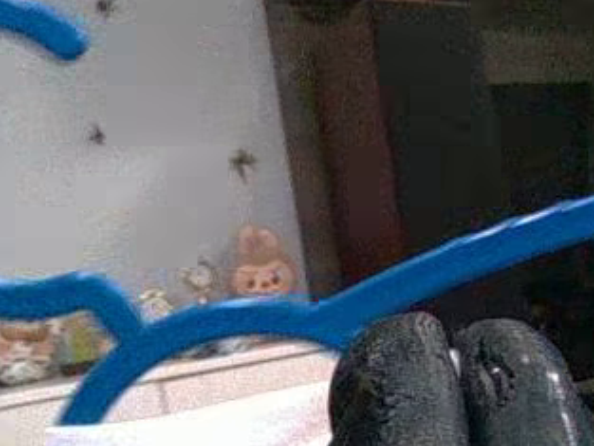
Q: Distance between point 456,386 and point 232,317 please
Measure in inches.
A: It's about 3.1 in.
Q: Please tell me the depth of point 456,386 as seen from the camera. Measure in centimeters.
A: Maybe 7.5 cm.
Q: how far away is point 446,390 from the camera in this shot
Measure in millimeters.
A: 72 mm.
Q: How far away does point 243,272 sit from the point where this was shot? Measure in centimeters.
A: That's 148.8 cm.
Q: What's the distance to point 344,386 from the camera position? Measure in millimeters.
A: It's about 78 mm away.
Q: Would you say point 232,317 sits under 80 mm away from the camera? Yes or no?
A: no
